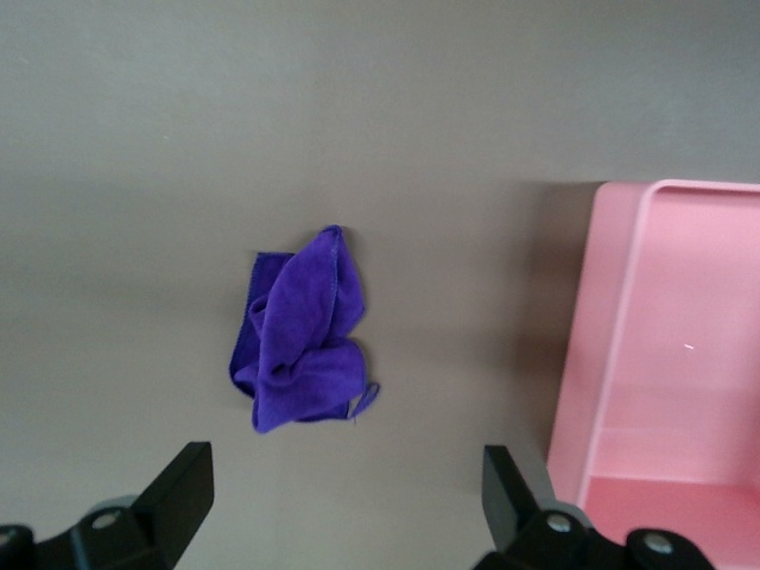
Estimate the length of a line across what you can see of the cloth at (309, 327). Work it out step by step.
Physical span ≈ 12.2 cm
Edge pixels: (238, 340), (360, 319)
Span in the image = √((360 − 238)² + (340 − 319)²) = 124 px
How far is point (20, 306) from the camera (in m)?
0.452
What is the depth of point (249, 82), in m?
0.380
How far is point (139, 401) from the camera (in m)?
0.479
